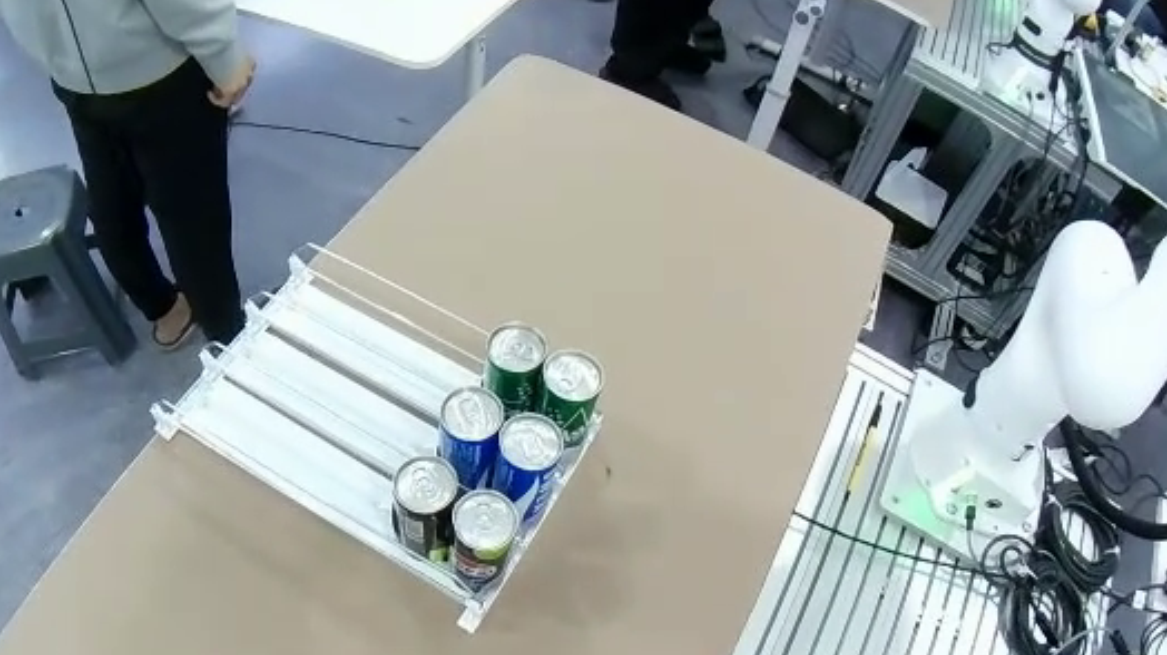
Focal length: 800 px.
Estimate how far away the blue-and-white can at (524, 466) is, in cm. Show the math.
True size ≈ 4.7 cm
Endpoints: (497, 459), (553, 475)
Apparent size = √((553 - 497)² + (475 - 459)²) = 58 px
Depth = focal length · true size / apparent size = 800 · 4.7 / 58 = 64.8 cm
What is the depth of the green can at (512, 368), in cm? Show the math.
True size ≈ 4.7 cm
Endpoints: (487, 365), (542, 373)
Apparent size = √((542 - 487)² + (373 - 365)²) = 56 px
Depth = focal length · true size / apparent size = 800 · 4.7 / 56 = 67.1 cm
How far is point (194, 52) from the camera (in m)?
1.043
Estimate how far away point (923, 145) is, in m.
2.069
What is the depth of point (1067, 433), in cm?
80.4
